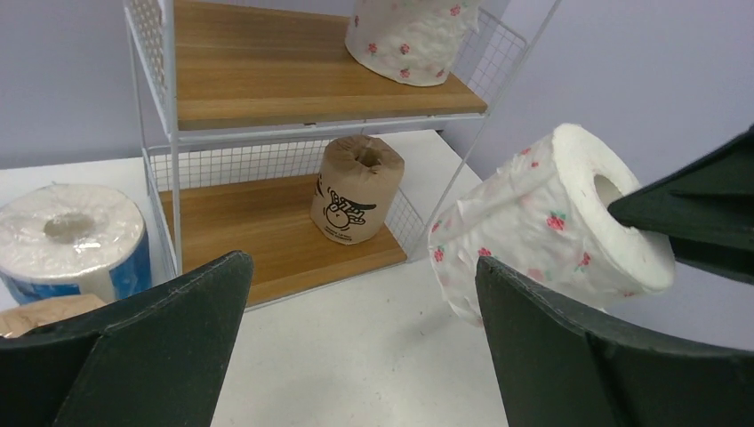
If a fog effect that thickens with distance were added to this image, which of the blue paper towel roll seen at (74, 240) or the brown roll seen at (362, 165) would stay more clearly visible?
the blue paper towel roll

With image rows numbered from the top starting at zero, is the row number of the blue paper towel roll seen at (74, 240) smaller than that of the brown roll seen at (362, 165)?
no

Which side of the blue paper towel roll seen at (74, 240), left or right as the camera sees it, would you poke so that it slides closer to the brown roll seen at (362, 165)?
left

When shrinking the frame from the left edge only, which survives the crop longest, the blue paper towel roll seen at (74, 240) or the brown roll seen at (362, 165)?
the brown roll

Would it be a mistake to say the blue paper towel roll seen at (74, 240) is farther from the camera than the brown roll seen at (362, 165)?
yes

